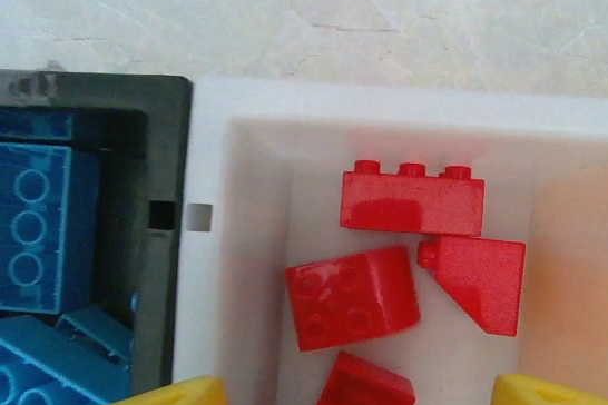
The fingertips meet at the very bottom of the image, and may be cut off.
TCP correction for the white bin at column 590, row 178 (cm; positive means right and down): (7.0, -2.9)
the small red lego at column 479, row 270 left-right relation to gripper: right
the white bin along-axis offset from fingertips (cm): 5.7
